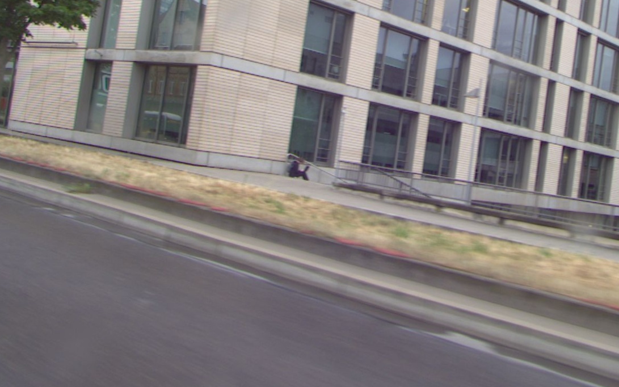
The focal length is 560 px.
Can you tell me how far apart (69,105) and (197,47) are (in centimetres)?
823

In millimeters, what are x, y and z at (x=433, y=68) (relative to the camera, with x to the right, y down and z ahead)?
(6225, -6015, 27208)

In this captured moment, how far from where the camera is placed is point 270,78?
76.0ft

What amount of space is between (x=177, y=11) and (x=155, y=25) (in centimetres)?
153

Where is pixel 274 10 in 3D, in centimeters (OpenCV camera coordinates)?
(-139, -717, 2288)

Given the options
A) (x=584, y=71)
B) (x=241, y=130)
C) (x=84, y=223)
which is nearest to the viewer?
(x=84, y=223)

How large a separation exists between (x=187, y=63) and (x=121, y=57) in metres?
4.43

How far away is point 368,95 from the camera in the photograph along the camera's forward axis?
83.7 feet

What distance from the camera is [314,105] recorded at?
82.5 feet

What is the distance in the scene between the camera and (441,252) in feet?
23.8

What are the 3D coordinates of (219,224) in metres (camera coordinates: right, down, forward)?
(-1.14, 0.38, 7.67)

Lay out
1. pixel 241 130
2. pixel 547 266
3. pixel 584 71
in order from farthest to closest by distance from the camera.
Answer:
pixel 584 71
pixel 241 130
pixel 547 266

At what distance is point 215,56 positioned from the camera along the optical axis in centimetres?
2202

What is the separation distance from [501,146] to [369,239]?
2504 centimetres

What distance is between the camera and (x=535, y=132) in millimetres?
31557

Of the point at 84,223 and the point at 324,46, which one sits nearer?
the point at 84,223

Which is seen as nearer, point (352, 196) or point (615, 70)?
point (352, 196)

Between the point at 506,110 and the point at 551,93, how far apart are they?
414 cm

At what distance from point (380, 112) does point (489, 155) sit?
7461mm

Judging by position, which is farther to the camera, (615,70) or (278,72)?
(615,70)

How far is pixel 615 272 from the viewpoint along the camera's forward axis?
7.62 m

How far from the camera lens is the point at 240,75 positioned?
22571 mm

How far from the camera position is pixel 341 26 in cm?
2639
